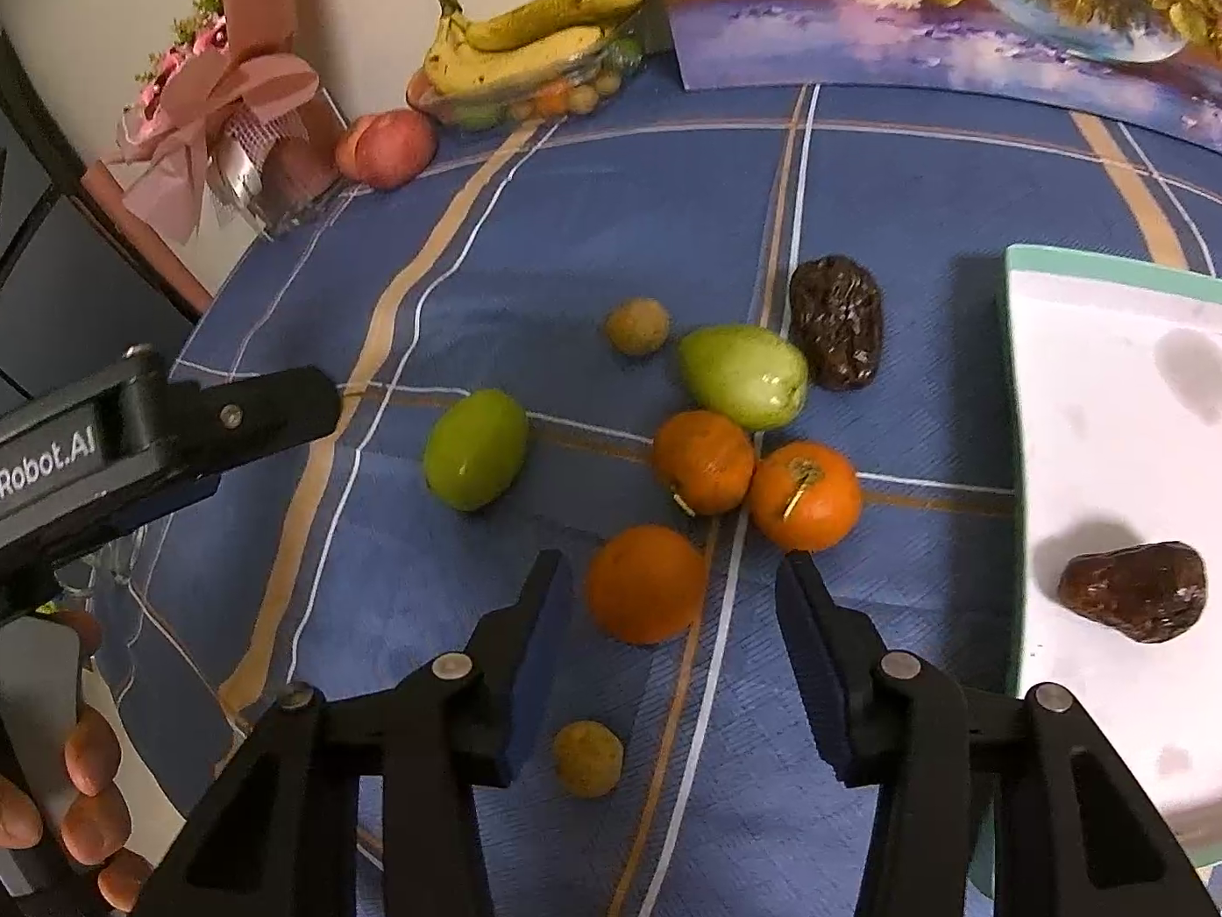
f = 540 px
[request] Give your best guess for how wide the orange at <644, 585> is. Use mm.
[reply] about 36 millimetres
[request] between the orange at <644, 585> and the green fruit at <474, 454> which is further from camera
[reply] the green fruit
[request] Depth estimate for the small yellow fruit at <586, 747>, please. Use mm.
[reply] about 143 millimetres
